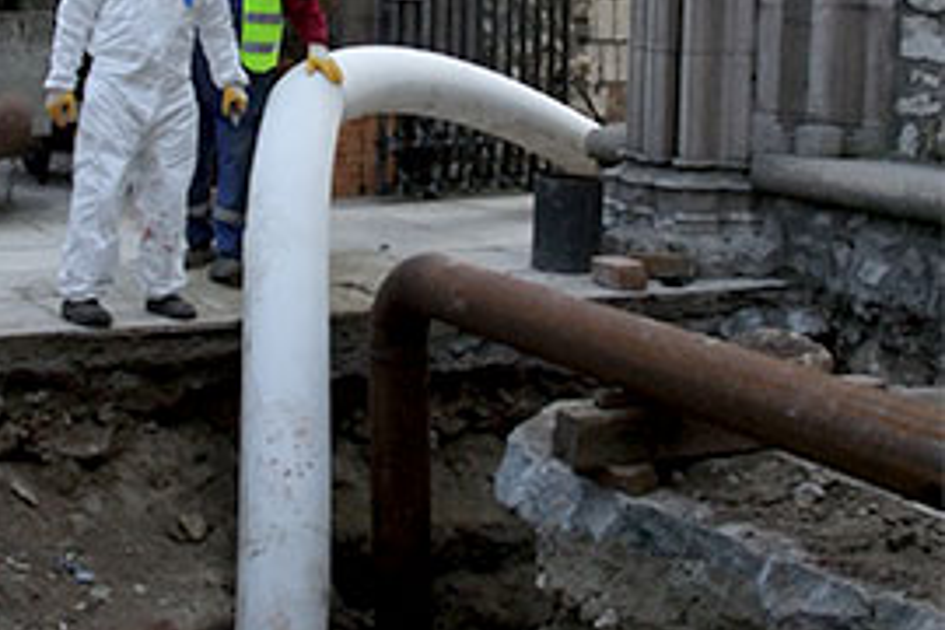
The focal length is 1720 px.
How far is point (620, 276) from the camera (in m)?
7.215
